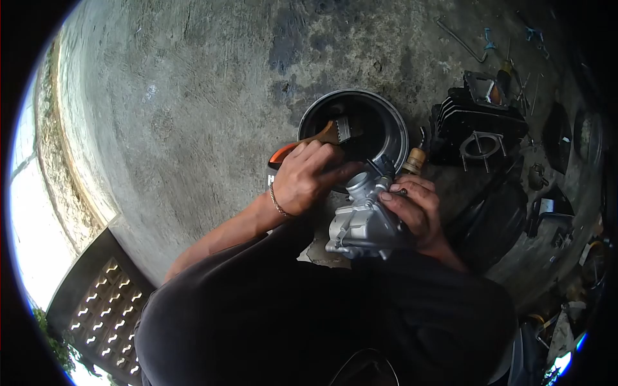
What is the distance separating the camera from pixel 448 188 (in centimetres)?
40.7

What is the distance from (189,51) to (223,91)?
0.162m

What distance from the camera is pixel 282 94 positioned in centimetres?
36.1

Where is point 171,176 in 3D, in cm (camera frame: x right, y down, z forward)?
(-45.7, -6.2, 51.2)

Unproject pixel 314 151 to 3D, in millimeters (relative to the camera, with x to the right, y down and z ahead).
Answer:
(0, -54, 237)

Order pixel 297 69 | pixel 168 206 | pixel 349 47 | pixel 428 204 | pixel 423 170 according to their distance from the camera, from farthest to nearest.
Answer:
pixel 168 206 > pixel 423 170 > pixel 297 69 > pixel 349 47 > pixel 428 204

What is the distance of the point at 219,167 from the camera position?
1.549 feet

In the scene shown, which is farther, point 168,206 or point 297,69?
point 168,206

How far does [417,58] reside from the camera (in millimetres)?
274

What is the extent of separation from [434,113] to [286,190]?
27.9 centimetres

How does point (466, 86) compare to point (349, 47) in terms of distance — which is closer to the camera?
point (466, 86)

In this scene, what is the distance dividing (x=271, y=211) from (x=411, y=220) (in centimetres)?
19.0

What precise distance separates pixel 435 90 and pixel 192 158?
2.009ft

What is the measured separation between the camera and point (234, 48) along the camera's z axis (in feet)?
1.013

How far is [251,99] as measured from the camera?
37.2 centimetres

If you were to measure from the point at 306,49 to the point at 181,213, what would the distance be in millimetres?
647

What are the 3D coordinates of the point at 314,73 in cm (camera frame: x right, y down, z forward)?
(0.1, -23.7, 33.0)

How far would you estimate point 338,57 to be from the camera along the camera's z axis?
305 mm

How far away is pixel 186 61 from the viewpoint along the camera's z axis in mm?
323

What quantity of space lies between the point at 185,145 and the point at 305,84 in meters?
0.358

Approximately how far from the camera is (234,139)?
427 millimetres

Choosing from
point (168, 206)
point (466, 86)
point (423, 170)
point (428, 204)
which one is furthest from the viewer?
point (168, 206)
